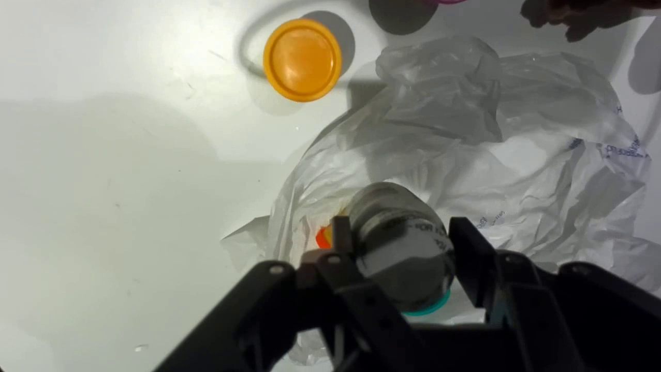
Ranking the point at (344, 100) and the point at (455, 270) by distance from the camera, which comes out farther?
The point at (344, 100).

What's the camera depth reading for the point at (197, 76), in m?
0.296 metres.

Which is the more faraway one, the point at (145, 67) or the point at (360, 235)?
The point at (145, 67).

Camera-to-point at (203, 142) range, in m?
0.318 metres.

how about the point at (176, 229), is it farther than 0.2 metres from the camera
Yes.

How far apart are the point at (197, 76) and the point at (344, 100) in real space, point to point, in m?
0.116 metres.

